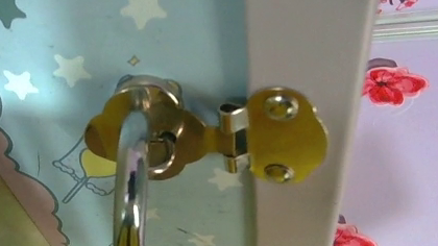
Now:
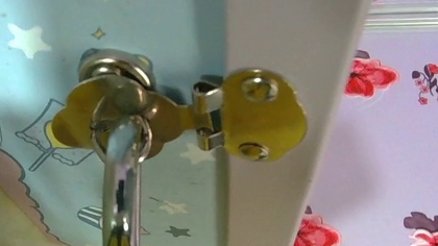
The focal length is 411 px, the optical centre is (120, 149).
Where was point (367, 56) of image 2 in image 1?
[394, 65]
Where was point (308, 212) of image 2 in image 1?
[341, 223]
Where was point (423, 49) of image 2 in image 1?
out of view
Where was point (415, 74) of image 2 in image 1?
out of view
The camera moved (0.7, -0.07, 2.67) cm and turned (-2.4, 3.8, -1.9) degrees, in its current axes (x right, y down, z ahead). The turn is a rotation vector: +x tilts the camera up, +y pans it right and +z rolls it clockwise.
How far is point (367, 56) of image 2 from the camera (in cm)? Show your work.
Same point in image 1: (394, 65)
Lens distortion: small
Corrected for the turn = (394, 65) rotated by (2.4, -3.8, 1.9) degrees = (361, 59)
Parallax in x = 361 − 367 = -6 px, too small to triangulate
Depth by eye ≈ 67.3 cm
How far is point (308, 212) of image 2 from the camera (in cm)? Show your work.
Same point in image 1: (341, 223)
Lens distortion: small
Corrected for the turn = (341, 223) rotated by (2.4, -3.8, 1.9) degrees = (304, 210)
Parallax in x = 304 − 308 = -4 px, too small to triangulate
Depth by eye ≈ 61.7 cm
